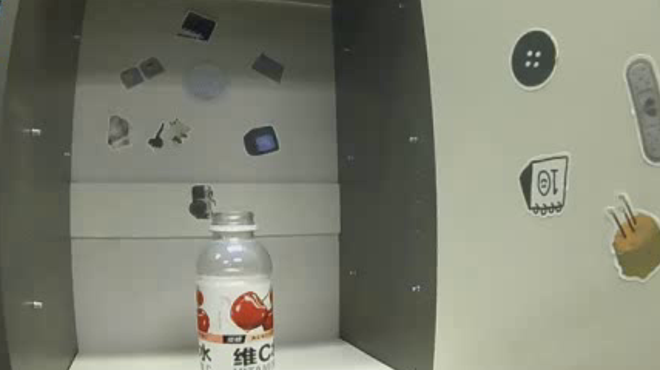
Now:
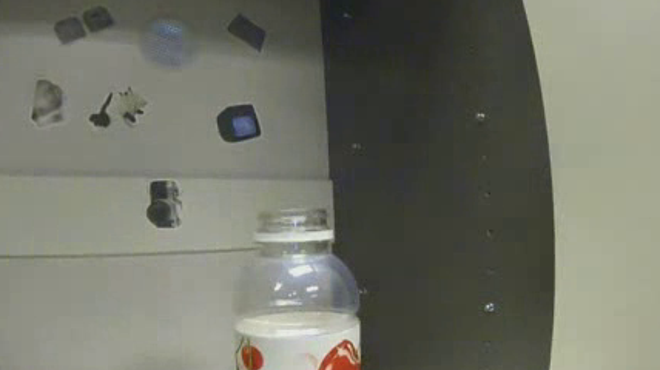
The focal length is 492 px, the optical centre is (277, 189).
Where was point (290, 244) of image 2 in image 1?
[229, 232]
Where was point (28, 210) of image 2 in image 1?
[106, 208]
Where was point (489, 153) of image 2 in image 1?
[415, 168]
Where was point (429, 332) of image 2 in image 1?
[388, 307]
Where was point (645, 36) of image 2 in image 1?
[492, 78]
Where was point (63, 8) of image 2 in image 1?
[126, 60]
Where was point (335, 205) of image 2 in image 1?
[340, 203]
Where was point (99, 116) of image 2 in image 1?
[155, 140]
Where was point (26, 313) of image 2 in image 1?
[102, 277]
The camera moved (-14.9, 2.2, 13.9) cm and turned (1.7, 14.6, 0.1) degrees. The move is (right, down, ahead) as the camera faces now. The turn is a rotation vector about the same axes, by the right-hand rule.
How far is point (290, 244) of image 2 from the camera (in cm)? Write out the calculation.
Match in image 1: (229, 232)
Lens distortion: too large to triangulate
Depth by eye ≈ 23.6 cm
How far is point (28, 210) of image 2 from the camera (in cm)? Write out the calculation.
Match in image 1: (106, 208)
Lens distortion: too large to triangulate
Depth by eye ≈ 38.7 cm
